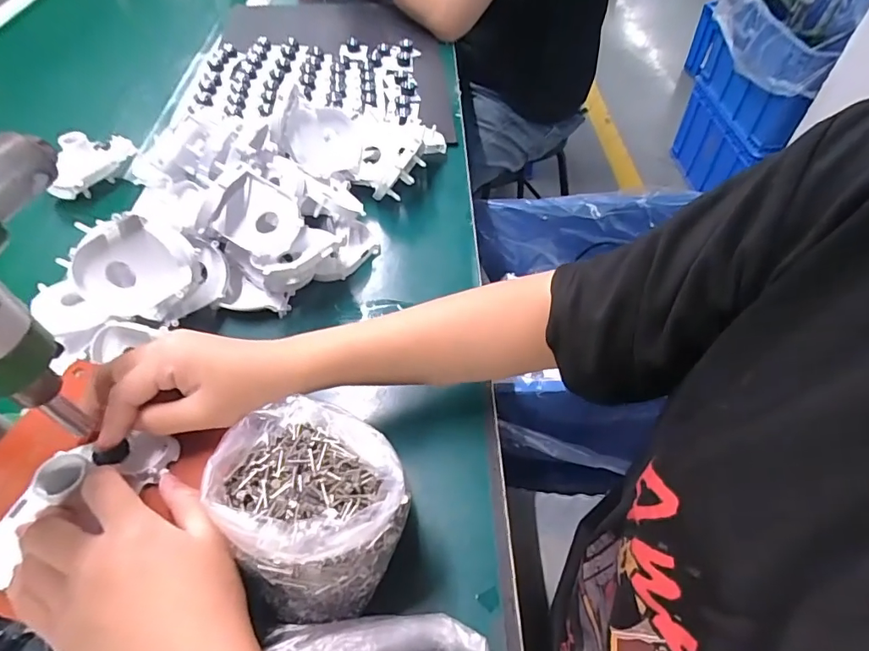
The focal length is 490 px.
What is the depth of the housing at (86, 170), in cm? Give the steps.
Edge pixels: (57, 153), (136, 153)
Actual size ≈ 9.1 cm
Size in the image = 136 - 57 = 79 px
Distance = focal length * actual size / size in the image = 490 * 9.1 / 79 = 56.4 cm
